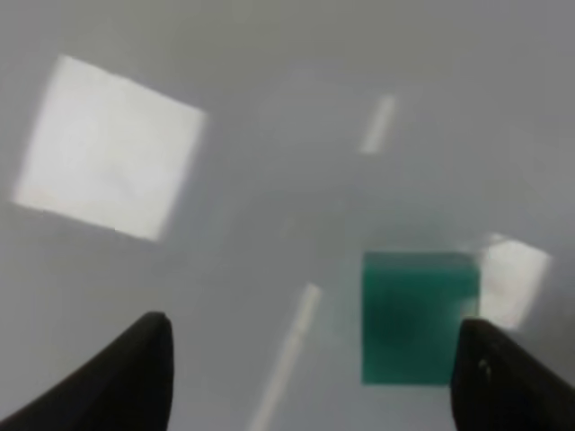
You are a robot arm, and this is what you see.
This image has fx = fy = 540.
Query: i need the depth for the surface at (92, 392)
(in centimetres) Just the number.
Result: 8.7
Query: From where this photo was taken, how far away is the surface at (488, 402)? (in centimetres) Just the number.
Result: 10.4
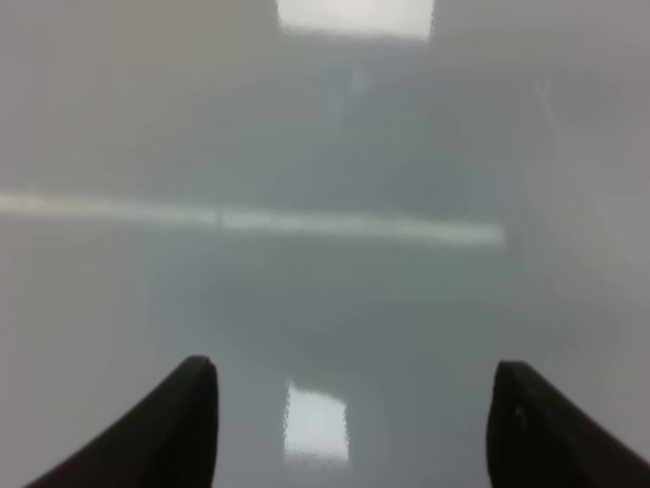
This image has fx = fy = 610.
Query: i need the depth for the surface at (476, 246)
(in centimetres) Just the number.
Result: 28.3
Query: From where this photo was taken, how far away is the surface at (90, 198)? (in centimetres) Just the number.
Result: 29.2
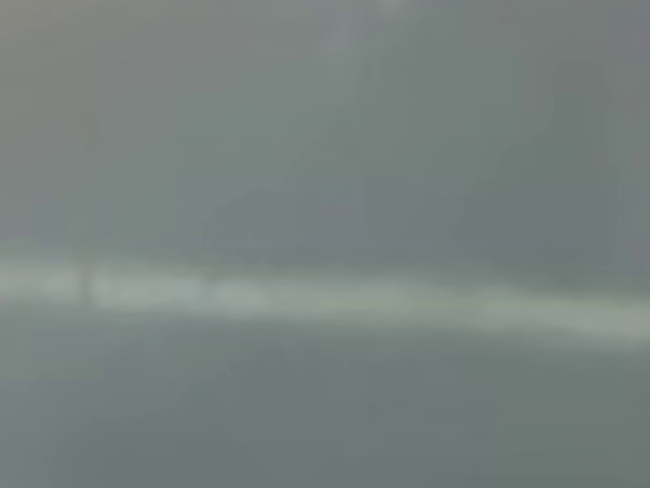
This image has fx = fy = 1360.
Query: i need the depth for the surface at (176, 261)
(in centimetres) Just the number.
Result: 29.0
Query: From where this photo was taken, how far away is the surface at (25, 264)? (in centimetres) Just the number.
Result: 29.2
